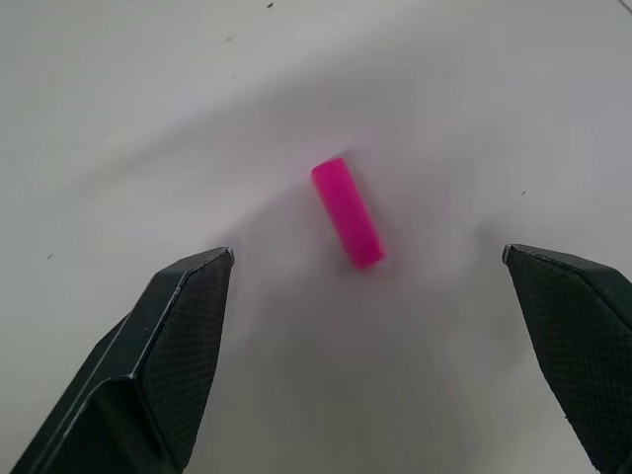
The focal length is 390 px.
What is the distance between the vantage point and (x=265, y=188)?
0.117 meters

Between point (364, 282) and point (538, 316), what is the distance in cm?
4.4

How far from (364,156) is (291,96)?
0.030 m

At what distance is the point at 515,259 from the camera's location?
98 millimetres

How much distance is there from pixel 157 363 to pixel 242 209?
0.062 m

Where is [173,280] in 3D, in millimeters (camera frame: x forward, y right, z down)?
(72, -25, 8)

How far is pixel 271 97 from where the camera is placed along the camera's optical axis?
0.121 metres

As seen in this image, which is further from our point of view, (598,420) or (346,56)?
(346,56)

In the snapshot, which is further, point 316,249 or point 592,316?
point 316,249

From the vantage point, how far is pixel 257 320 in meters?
0.108

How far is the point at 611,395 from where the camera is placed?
64mm

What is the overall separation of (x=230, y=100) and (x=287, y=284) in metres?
0.060

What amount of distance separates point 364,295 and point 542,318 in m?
0.045

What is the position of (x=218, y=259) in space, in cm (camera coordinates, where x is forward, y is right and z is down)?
(9.2, -2.2, 0.5)

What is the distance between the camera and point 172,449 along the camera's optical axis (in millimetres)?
64

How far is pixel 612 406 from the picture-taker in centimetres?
6.4

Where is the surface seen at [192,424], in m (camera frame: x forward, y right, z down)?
(0.071, -0.022, 0.034)

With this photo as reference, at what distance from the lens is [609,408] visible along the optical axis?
64 millimetres

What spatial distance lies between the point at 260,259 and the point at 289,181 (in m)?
0.025

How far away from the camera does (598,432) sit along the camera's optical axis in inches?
2.64

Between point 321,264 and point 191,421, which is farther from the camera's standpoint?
point 321,264
